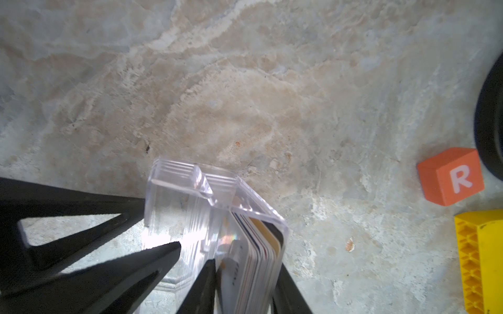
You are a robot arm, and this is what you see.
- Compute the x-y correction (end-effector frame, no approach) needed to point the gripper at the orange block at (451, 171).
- 14.8 centimeters to the right, 3.1 centimeters up
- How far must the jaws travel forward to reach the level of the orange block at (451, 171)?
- roughly 4.7 centimeters
